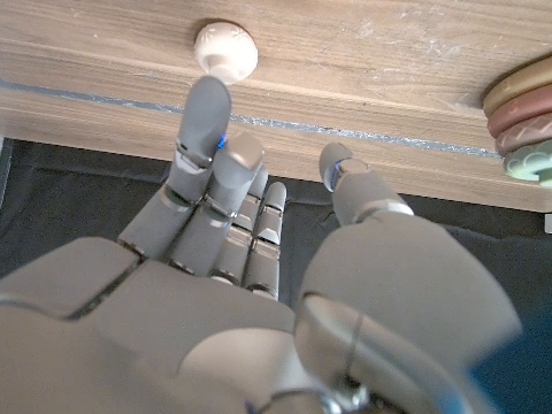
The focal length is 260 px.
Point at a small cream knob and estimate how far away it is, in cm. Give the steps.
Pixel: (224, 46)
Edge pixels: (197, 37), (255, 67)
Apparent size = √((255 - 197)² + (67 - 37)²) = 65 px
Physical size ≈ 4.9 cm
Distance = focal length · physical size / apparent size = 260 · 4.9 / 65 = 19.6 cm
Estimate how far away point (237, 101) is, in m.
0.297
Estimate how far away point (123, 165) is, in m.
0.569
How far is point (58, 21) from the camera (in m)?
0.211
